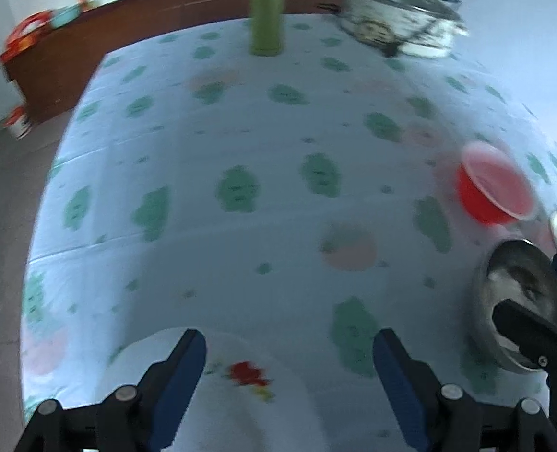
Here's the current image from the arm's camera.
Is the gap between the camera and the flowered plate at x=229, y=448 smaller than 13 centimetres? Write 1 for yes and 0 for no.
0
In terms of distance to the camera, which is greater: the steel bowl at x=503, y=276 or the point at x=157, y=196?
the point at x=157, y=196
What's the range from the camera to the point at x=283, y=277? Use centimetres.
25.7 centimetres
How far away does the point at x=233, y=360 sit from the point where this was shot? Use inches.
6.9 inches
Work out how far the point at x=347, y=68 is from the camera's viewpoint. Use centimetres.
46.3 centimetres
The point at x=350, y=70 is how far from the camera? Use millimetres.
458 millimetres
